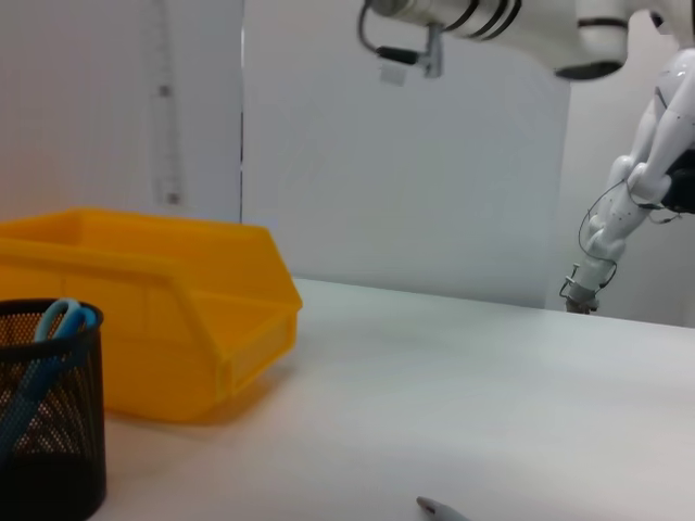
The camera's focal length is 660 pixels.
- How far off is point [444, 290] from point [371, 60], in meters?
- 0.296 m
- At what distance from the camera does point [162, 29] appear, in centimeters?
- 67.6 cm, roughly.
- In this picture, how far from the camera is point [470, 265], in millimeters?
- Somewhere near 819 mm.
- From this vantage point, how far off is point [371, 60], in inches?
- The camera is 31.3 in from point [371, 60].
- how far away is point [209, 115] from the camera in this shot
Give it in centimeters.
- Roughly 78.4 cm from the viewpoint.
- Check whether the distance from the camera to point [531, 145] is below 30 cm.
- No.
